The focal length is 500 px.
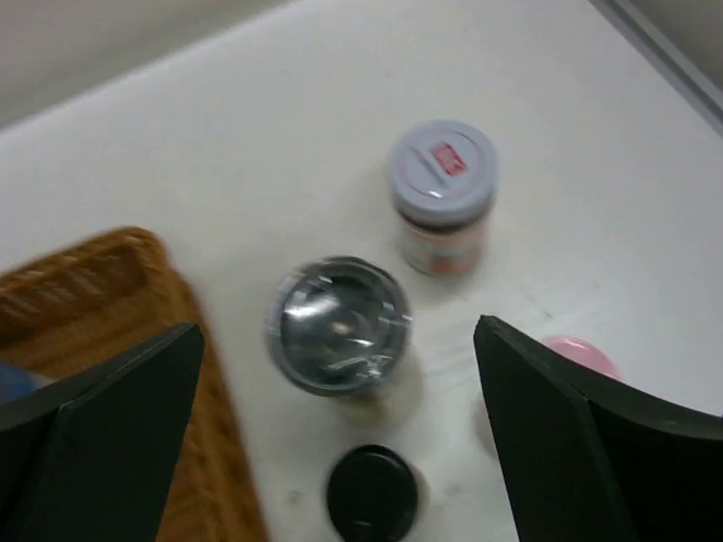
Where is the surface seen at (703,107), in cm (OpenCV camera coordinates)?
(26.1, -12.5, 37.9)

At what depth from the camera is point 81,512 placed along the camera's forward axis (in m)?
0.084

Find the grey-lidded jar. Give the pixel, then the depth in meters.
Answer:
[443, 192], 0.273 meters

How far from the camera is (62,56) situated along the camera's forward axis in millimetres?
481

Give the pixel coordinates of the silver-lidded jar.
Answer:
(336, 319)

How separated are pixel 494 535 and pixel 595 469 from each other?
0.806 feet

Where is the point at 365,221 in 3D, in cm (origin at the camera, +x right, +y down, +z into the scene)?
(0.3, -3.8, 38.1)

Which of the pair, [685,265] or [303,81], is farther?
[303,81]

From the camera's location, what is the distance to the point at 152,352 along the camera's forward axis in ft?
0.378

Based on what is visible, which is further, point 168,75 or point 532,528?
point 168,75

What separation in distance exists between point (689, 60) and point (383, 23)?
26.1 centimetres

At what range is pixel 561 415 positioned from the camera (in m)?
0.089

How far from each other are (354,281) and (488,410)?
96 millimetres

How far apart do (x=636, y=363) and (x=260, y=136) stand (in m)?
0.334

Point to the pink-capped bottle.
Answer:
[577, 356]

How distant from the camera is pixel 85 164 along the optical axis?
1.481ft

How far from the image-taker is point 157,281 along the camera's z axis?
1.036 feet

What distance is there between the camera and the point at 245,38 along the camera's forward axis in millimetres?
484

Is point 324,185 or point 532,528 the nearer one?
point 532,528

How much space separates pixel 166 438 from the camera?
121 millimetres
